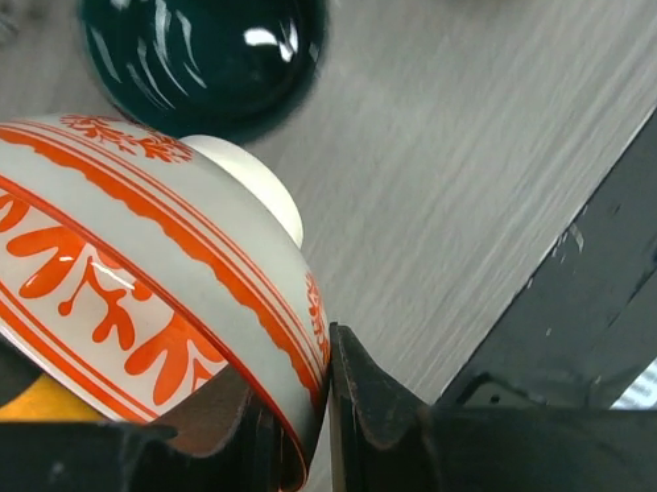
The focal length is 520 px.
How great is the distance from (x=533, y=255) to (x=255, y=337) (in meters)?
0.257

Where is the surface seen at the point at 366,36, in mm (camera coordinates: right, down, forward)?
(19, -105, 263)

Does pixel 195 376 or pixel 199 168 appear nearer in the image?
pixel 199 168

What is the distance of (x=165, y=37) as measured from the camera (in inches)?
9.79

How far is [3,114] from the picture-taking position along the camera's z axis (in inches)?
10.34

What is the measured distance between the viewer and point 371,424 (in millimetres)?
72

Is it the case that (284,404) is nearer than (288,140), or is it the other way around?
(284,404)

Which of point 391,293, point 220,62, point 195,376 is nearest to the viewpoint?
point 195,376

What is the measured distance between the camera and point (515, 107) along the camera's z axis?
0.278 meters

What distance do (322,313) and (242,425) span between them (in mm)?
44

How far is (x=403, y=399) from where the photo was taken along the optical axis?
3.39 inches

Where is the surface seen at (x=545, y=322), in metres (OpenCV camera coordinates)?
(0.133, 0.047, 0.318)

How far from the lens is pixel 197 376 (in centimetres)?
16.0

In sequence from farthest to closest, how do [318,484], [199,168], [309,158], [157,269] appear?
[318,484] > [309,158] > [199,168] > [157,269]

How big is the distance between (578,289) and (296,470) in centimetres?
25.9

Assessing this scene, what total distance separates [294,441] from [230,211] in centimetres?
4.3

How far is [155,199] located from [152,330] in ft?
0.300

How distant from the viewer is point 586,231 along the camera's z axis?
302mm

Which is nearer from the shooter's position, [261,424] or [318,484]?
[261,424]

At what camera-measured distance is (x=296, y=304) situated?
98 mm

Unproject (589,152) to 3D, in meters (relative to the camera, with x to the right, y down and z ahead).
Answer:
(0.143, -0.051, 0.288)

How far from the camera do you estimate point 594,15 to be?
267 millimetres

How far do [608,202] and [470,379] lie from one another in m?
0.133
